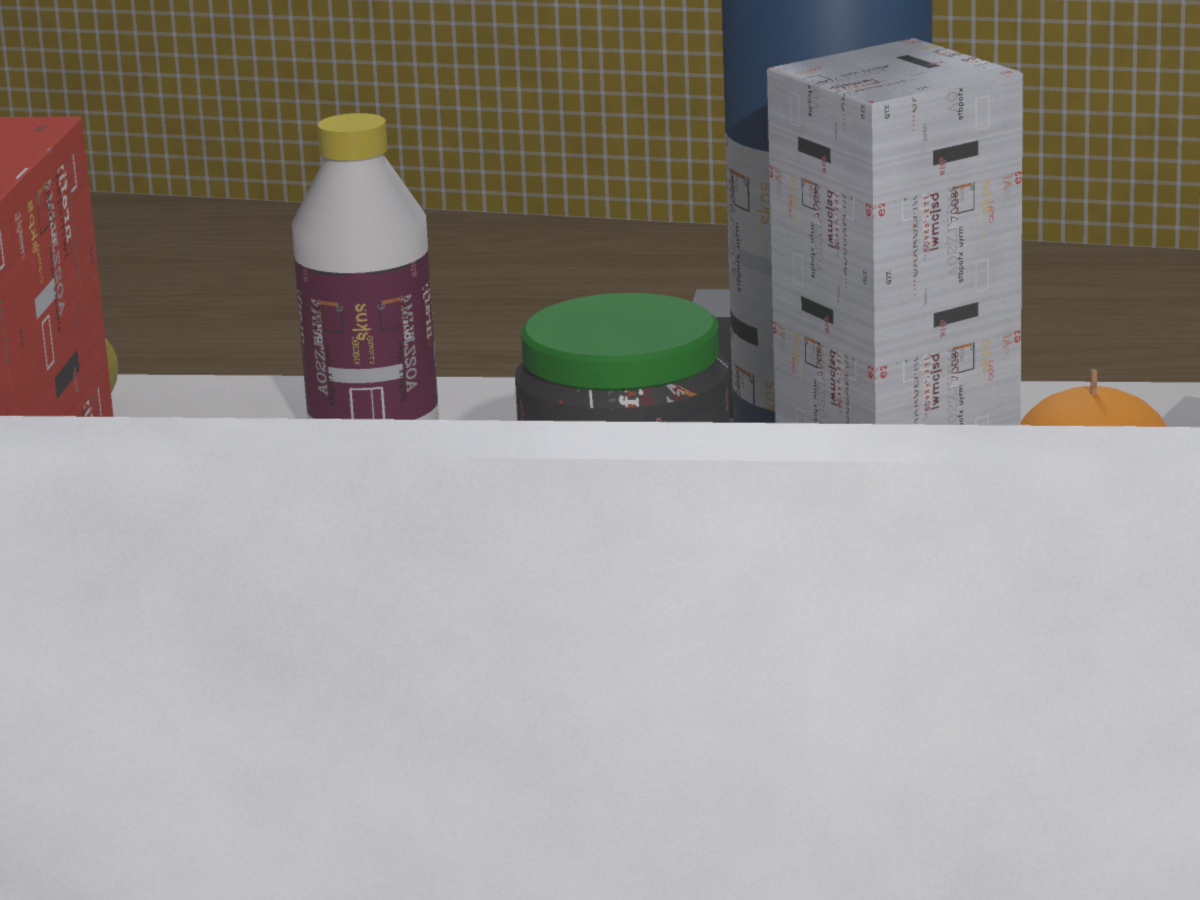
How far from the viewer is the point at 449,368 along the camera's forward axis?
401.5cm

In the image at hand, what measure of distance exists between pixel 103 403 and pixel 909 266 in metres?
0.317

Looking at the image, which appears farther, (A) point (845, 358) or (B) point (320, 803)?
(A) point (845, 358)

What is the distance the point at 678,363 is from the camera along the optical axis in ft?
4.115

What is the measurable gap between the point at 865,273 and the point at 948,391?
0.065 metres

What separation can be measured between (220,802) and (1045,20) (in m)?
3.735

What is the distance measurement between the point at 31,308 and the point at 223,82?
357.9 cm

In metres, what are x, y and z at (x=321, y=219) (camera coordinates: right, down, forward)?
(-0.123, -0.102, 1.403)

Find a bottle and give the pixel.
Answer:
(363, 283)

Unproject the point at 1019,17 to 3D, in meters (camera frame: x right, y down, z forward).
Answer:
(0.565, -0.583, 4.282)

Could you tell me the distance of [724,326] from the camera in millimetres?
1447

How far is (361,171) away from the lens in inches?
55.21

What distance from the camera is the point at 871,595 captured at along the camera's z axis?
24.44 inches

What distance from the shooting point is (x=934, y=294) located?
1226 mm

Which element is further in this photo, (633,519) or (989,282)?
(989,282)

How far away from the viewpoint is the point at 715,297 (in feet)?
4.826

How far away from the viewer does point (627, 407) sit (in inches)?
49.20

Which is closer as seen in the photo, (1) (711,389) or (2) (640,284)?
(1) (711,389)
